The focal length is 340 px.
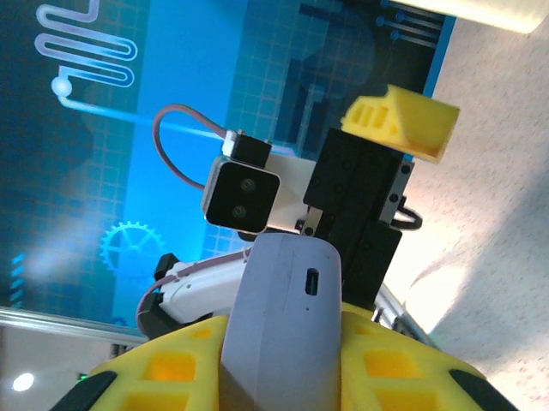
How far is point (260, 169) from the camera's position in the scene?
0.210 meters

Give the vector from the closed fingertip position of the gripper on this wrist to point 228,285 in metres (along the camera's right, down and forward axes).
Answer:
(-0.052, 0.047, 0.266)

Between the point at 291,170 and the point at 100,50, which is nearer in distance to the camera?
the point at 291,170

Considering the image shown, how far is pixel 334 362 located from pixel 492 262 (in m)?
0.451

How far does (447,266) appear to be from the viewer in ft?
1.709

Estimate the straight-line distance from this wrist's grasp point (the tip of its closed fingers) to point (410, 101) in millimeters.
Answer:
109

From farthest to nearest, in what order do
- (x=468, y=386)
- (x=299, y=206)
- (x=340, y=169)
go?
(x=299, y=206), (x=340, y=169), (x=468, y=386)

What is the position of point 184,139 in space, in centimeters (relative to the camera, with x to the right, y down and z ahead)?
(-20.0, -15.2, 73.7)

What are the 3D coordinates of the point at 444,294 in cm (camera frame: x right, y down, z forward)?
(25.9, 13.2, 51.1)

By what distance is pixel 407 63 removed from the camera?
0.727 meters

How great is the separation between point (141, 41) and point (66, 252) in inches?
19.88

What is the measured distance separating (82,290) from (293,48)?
74.5 cm

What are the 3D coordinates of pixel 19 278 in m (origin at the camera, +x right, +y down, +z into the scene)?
(-0.611, 0.166, 0.791)

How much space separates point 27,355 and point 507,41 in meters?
3.446

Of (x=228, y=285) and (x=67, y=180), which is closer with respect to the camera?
(x=228, y=285)

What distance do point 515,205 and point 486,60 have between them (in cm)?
26.1

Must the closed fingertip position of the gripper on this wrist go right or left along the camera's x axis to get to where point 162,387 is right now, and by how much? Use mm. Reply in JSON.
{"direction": "left", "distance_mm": 22}

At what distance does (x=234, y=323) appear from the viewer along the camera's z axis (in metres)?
0.075

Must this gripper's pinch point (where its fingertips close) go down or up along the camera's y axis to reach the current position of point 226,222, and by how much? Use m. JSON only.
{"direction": "up", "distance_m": 0.026}

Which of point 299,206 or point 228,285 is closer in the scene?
point 299,206

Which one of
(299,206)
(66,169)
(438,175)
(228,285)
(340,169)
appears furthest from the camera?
(66,169)

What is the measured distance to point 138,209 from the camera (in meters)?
0.767

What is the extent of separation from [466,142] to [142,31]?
649mm

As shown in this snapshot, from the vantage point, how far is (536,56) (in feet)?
1.415

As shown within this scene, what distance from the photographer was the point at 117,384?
0.061 metres

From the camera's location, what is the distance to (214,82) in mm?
713

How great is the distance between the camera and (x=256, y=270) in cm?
8.6
